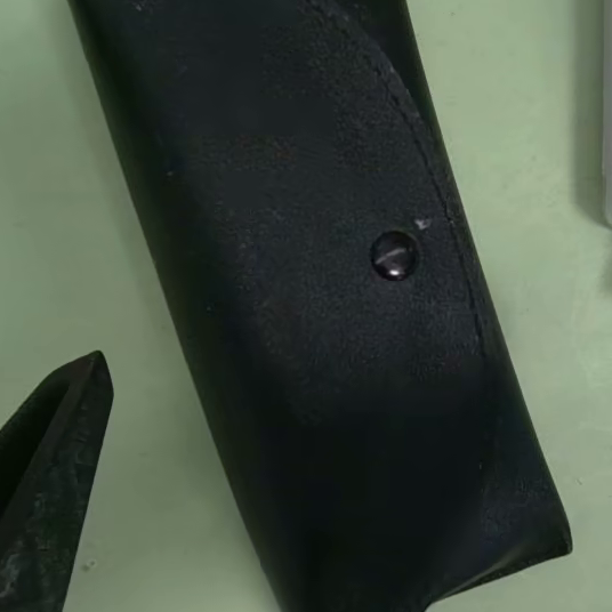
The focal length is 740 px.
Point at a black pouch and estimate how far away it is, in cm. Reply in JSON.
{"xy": [335, 331], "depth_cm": 15.5}
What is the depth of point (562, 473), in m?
0.189
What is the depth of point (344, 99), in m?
0.150
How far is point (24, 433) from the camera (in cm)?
10.2
